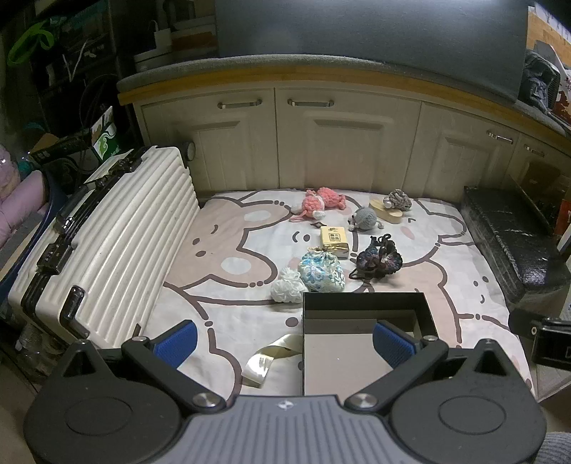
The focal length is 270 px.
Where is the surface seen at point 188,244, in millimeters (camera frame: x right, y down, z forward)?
(-213, -30, 566)

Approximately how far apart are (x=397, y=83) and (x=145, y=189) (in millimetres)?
544

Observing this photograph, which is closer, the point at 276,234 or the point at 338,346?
the point at 338,346

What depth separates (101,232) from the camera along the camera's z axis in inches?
14.04

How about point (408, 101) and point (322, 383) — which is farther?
point (408, 101)

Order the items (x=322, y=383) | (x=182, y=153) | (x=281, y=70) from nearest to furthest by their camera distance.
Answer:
1. (x=322, y=383)
2. (x=281, y=70)
3. (x=182, y=153)

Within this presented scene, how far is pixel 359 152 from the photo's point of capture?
589 millimetres

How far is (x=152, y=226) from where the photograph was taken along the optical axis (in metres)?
0.457

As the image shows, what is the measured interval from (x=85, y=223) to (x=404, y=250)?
63.7 cm

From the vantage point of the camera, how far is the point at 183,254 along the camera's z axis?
54.7cm

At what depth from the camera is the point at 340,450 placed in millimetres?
43

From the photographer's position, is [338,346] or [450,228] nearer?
[338,346]

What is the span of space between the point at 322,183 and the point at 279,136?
17.6 cm

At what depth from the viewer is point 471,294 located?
1.432 feet

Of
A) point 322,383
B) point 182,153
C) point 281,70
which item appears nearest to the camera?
point 322,383

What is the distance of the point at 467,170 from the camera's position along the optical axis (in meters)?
0.531

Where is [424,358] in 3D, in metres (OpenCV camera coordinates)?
(0.048, 0.034, 0.076)

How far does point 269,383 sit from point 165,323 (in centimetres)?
21.9

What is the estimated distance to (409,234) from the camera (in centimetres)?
55.5

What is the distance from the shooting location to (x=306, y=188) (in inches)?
26.95

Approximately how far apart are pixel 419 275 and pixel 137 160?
2.142 ft

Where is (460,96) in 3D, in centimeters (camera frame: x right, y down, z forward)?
(37.8, -34.6, 39.0)

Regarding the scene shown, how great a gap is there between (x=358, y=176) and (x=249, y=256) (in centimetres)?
34.8
